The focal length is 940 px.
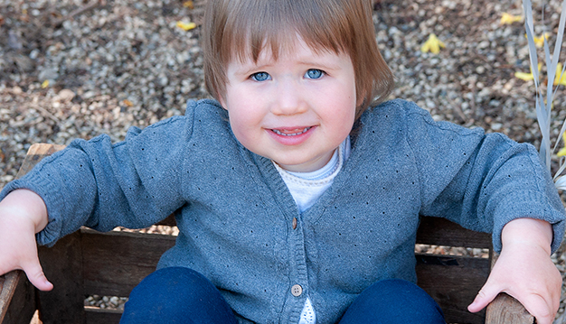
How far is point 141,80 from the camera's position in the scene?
2.91 meters

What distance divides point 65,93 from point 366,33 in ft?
4.91

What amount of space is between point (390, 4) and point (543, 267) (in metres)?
1.77

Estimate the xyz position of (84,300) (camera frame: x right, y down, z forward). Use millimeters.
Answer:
(-449, 314, 2166)

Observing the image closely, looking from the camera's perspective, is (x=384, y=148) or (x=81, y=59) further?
(x=81, y=59)

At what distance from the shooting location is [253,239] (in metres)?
1.71

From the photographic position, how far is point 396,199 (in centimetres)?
170

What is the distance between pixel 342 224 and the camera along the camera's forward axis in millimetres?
1695

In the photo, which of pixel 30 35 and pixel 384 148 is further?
pixel 30 35

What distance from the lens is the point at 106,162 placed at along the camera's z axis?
1738mm

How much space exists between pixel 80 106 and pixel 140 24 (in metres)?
0.41

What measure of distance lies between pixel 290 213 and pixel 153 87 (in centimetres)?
130

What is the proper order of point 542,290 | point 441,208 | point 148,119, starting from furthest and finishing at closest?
1. point 148,119
2. point 441,208
3. point 542,290

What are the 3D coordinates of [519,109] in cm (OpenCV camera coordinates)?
(69, -15, 273)

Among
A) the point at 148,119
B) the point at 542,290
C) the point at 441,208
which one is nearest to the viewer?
the point at 542,290

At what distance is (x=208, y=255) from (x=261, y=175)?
195 mm

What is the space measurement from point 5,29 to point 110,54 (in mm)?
383

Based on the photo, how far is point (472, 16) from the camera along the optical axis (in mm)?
3044

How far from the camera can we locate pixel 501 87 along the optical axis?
2.80 metres

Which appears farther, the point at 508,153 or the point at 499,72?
the point at 499,72

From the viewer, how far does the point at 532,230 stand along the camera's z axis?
153 centimetres

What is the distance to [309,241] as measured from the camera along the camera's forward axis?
1.70m

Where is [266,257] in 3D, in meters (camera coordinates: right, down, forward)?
(-0.03, 0.17, 1.71)
